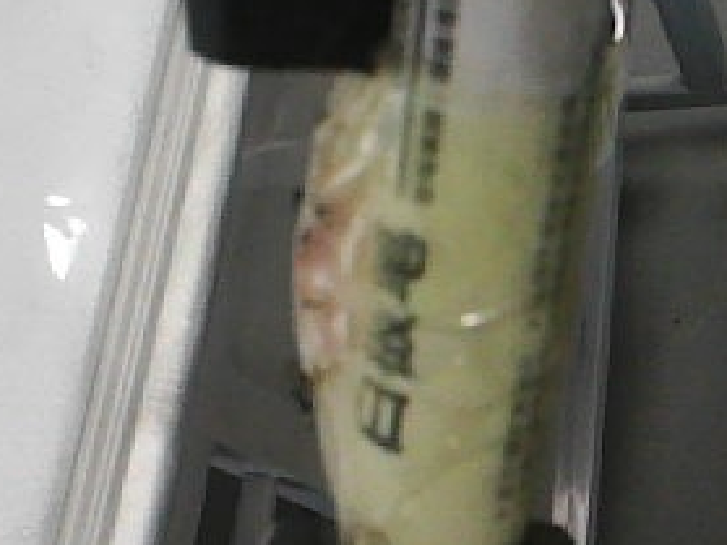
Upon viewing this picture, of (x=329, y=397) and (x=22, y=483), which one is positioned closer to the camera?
(x=329, y=397)

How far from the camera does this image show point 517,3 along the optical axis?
0.293 feet

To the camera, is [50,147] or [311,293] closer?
[311,293]

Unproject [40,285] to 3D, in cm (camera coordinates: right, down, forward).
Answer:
(-5.8, 0.2, 23.6)

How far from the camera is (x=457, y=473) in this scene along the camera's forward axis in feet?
0.338

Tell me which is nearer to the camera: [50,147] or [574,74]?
[574,74]

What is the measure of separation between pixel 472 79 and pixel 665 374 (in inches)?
40.78

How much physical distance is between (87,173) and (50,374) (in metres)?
0.039

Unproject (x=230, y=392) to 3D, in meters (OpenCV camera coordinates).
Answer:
(-0.026, 0.023, 0.253)

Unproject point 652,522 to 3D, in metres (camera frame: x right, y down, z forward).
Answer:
(0.238, 0.205, 1.050)

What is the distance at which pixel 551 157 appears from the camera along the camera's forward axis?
0.309ft

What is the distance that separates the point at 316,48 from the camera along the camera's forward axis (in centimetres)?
9.4

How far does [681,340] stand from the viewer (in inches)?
43.16

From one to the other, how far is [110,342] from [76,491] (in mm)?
27

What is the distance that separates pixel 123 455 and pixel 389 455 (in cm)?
13.6

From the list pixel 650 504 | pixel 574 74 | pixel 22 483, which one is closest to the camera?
pixel 574 74

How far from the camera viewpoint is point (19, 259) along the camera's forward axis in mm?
236

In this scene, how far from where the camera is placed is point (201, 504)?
24.0 cm

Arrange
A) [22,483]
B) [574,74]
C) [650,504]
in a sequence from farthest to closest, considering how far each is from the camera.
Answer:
[650,504] > [22,483] > [574,74]

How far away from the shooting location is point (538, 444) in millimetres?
106

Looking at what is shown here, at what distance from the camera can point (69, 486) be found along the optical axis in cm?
22.9
